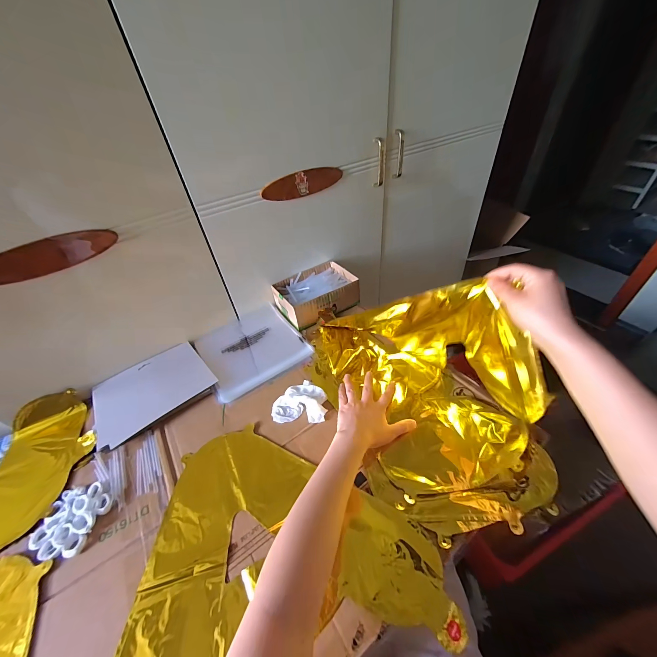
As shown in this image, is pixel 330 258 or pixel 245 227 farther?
pixel 330 258

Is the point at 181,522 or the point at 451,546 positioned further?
the point at 181,522

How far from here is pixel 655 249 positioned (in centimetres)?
139.7

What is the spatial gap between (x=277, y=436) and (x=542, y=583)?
82.3cm

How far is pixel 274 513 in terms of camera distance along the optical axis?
39.2 cm

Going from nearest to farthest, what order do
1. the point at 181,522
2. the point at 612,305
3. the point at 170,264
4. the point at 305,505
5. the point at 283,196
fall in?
the point at 305,505 < the point at 181,522 < the point at 283,196 < the point at 170,264 < the point at 612,305

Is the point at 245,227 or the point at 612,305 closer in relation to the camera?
the point at 245,227

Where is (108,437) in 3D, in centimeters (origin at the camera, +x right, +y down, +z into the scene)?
(-41.8, 20.6, 53.3)

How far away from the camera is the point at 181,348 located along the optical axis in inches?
25.70

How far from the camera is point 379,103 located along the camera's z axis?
0.623m

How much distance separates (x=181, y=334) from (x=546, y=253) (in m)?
2.244

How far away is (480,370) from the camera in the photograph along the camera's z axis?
462mm

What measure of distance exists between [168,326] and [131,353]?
110 mm

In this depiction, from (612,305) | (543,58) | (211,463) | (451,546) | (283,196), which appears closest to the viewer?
(451,546)

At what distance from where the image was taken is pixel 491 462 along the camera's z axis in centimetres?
41.5

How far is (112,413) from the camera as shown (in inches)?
21.55

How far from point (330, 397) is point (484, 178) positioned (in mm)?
963

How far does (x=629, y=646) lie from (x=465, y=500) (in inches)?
24.58

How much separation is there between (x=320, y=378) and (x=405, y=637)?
406 mm

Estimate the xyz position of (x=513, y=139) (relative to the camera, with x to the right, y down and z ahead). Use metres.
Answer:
(1.154, -1.181, 1.755)

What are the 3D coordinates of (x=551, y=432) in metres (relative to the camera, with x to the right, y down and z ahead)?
(0.495, 0.231, 0.624)

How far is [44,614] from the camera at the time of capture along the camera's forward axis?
0.339m

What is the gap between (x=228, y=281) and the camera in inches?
25.49
